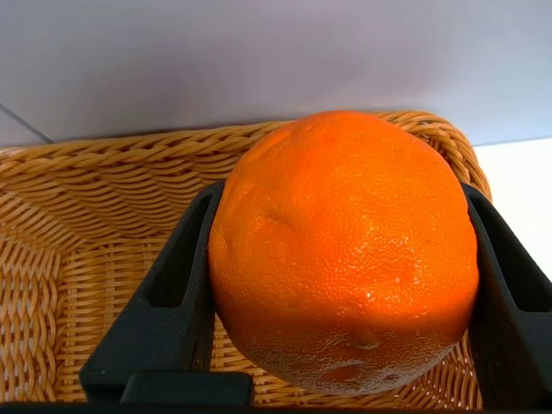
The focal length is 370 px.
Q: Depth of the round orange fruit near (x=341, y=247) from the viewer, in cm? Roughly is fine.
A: Roughly 7 cm
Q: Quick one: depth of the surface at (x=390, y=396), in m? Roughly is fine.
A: Roughly 0.23 m
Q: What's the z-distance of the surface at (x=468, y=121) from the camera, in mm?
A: Roughly 249 mm
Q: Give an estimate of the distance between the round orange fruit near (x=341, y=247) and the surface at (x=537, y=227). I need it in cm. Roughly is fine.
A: Roughly 28 cm
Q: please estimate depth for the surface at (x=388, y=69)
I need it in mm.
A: Roughly 179 mm
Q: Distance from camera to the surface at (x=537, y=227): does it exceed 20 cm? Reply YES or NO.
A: YES
